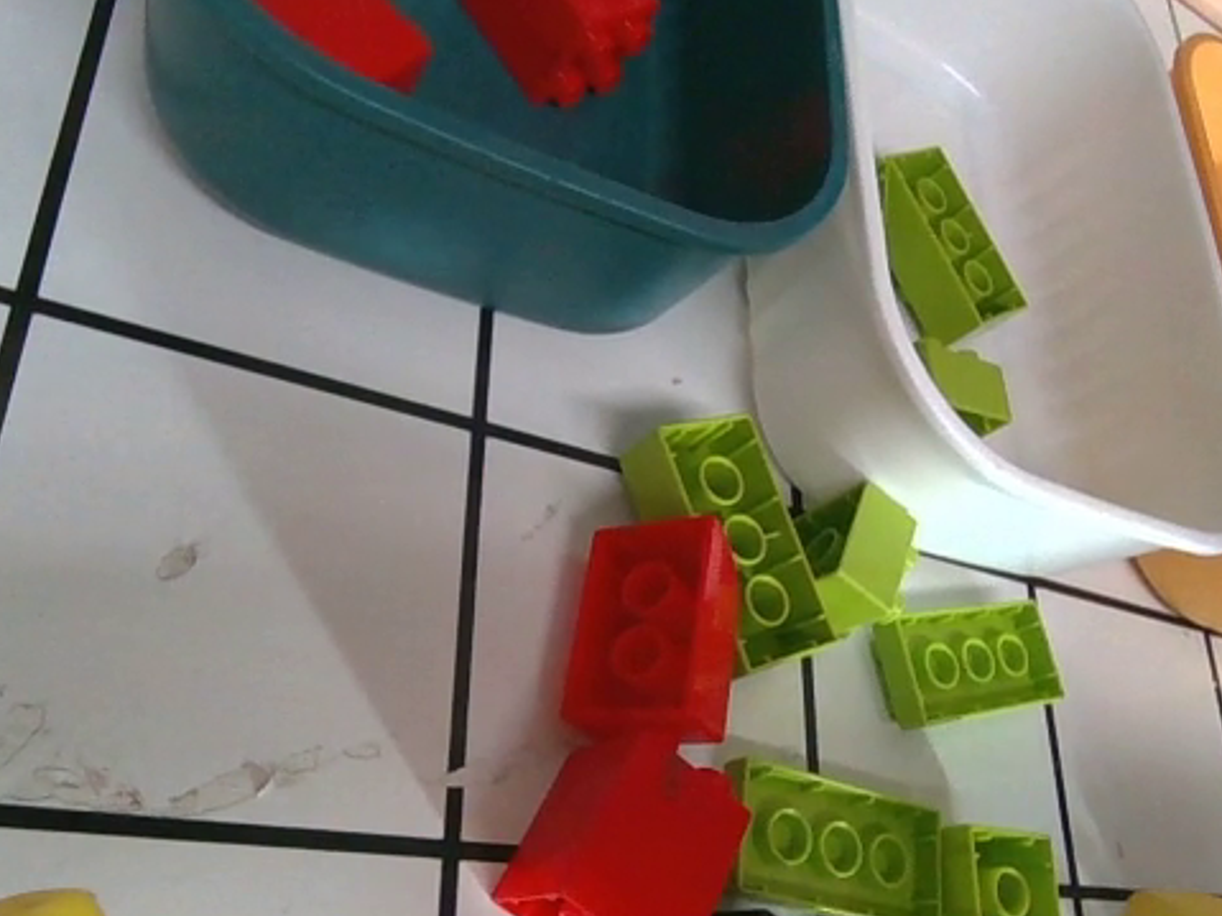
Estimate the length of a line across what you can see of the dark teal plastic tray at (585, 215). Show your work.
Physical span ≈ 15.2 cm
Edge pixels: (177, 142), (845, 142)
Span in pixels = 845 - 177 = 668 px
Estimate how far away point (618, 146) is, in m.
0.296
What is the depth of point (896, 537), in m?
0.262
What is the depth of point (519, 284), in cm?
23.7
